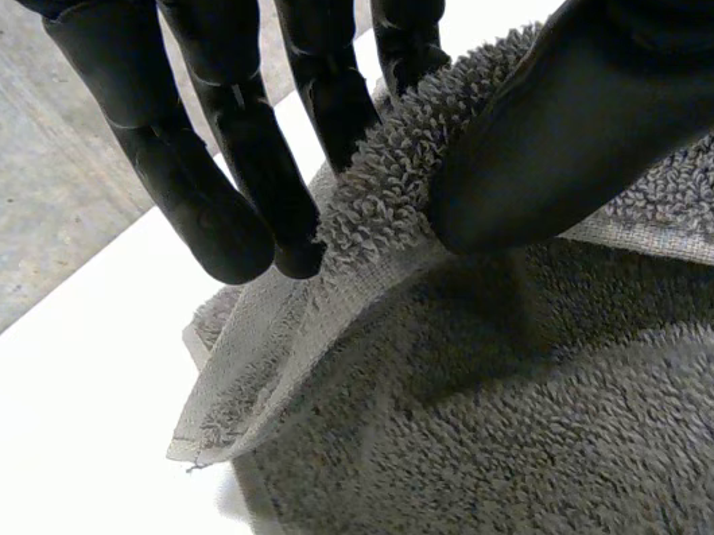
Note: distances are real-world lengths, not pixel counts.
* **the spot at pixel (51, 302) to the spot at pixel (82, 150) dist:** 0.160 metres.
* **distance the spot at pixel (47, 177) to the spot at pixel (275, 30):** 0.320 metres.
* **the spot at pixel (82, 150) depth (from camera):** 0.551 metres.
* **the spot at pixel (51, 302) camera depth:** 0.499 metres.
